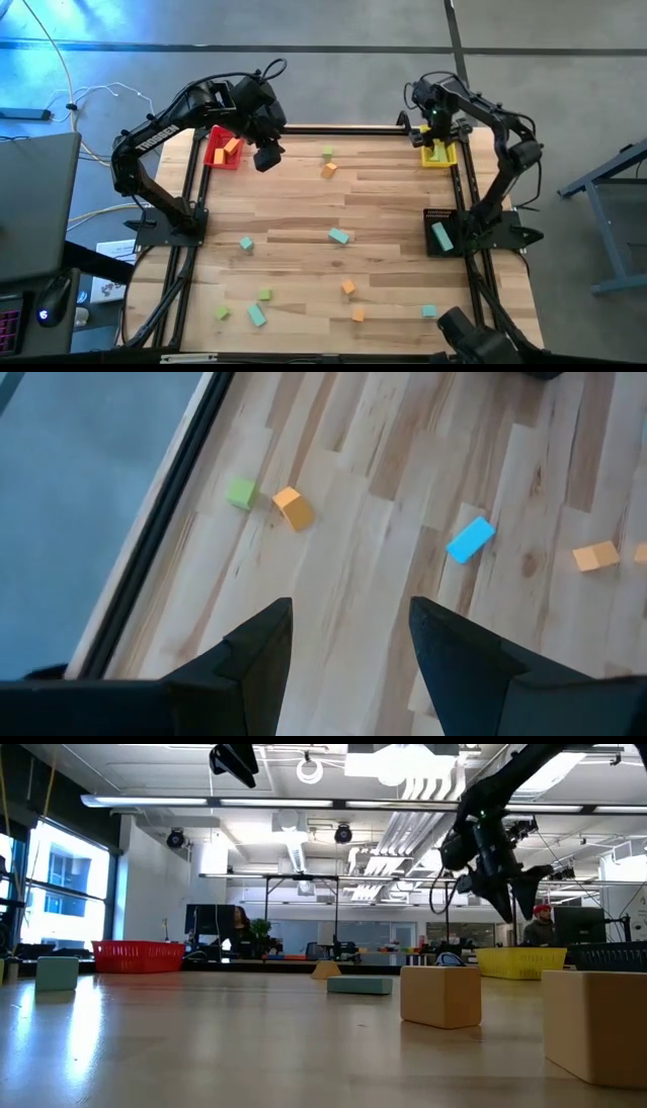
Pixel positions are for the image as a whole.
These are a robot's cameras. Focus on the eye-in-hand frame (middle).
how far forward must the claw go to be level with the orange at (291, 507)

31.2 cm.

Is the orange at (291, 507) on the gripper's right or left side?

Left.

